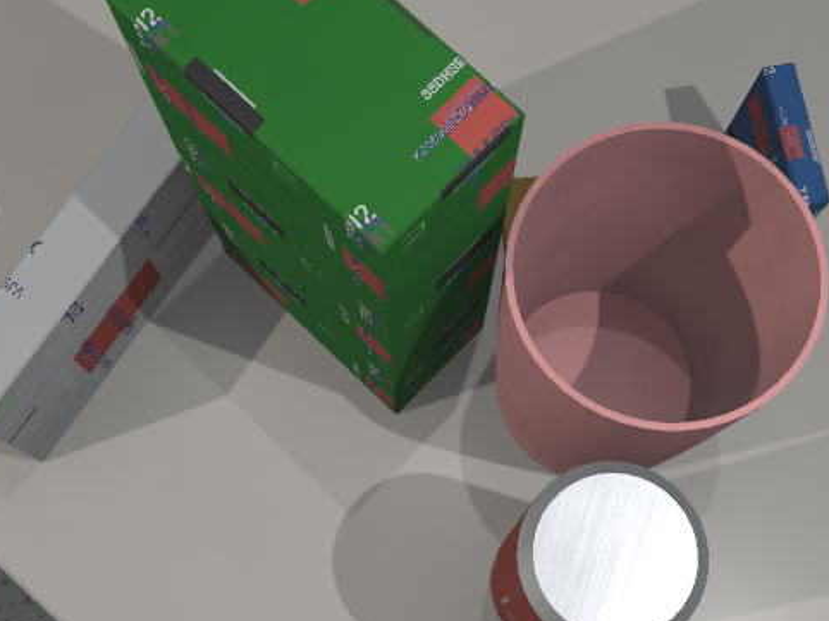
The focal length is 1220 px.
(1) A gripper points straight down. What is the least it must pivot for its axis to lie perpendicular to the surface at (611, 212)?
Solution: 87 degrees
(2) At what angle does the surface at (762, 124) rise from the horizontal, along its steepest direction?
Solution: 90 degrees
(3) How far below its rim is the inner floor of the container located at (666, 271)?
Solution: 5 in
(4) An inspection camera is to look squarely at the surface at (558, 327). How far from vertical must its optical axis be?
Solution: 0 degrees
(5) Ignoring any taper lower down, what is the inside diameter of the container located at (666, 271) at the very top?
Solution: 3 in
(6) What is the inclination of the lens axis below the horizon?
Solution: 74 degrees
